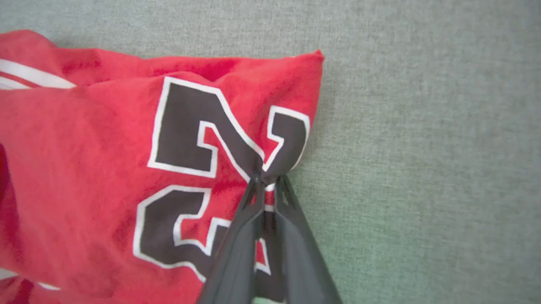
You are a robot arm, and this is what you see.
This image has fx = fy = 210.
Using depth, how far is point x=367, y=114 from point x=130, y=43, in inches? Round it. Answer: 6
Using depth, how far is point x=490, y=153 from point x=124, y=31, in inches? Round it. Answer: 9
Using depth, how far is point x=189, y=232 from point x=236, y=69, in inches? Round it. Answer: 3
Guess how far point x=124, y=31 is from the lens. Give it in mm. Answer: 134
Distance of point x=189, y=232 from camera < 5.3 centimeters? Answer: No.
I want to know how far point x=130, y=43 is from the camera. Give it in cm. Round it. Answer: 13
